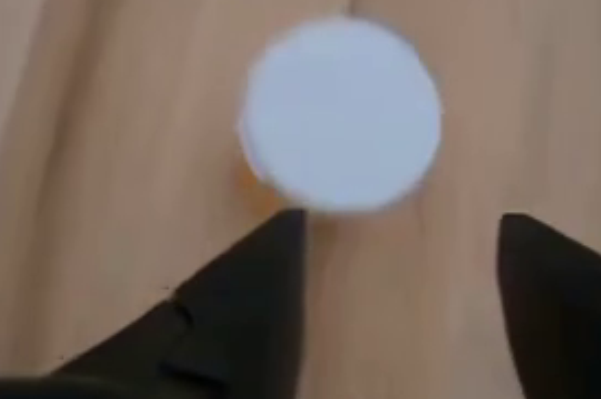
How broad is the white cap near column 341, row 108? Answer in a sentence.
Edge to edge, the white cap near column 341, row 108 spans 46 mm.

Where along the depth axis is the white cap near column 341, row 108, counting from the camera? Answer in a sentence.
The photo places the white cap near column 341, row 108 at a depth of 163 mm.

